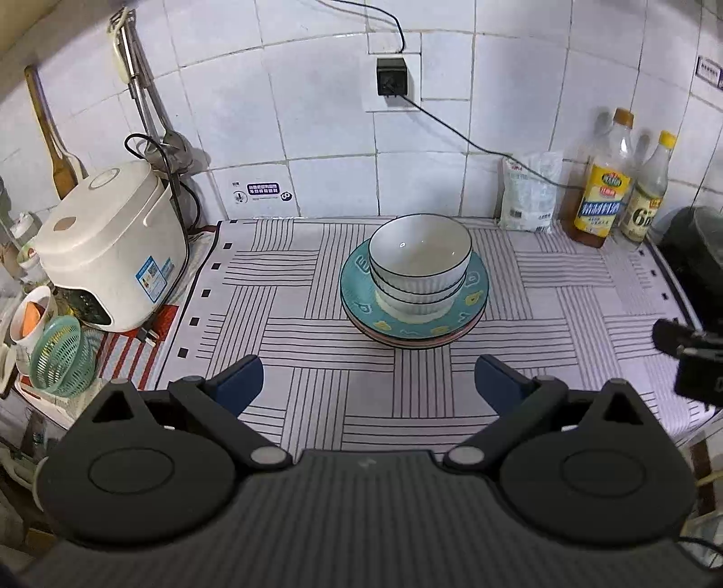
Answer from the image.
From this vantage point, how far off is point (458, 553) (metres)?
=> About 0.038 metres.
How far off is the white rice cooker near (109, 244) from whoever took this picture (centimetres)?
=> About 38.2 centimetres.
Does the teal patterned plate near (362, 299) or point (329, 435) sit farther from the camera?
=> The teal patterned plate near (362, 299).
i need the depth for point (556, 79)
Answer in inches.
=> About 16.6 inches.
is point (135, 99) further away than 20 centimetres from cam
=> Yes.
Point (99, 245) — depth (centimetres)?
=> About 36.8 centimetres.
